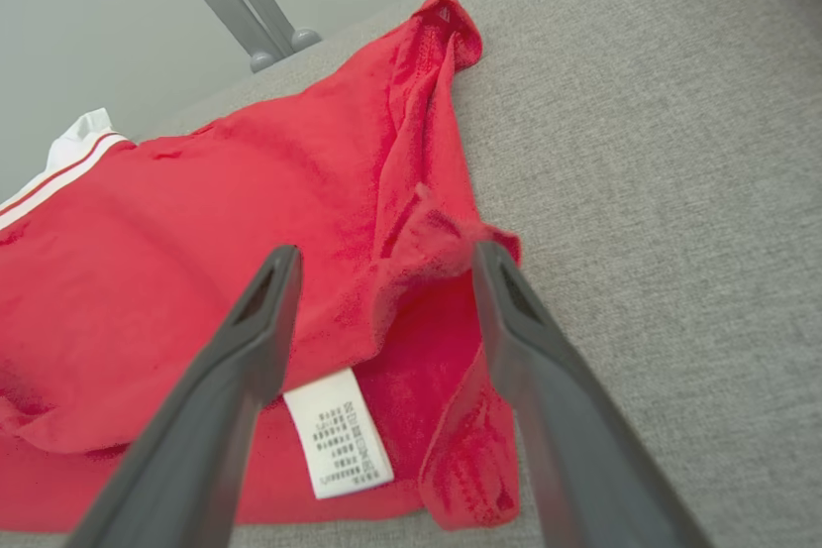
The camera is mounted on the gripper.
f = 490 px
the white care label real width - 1 inch.
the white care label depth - 6 inches.
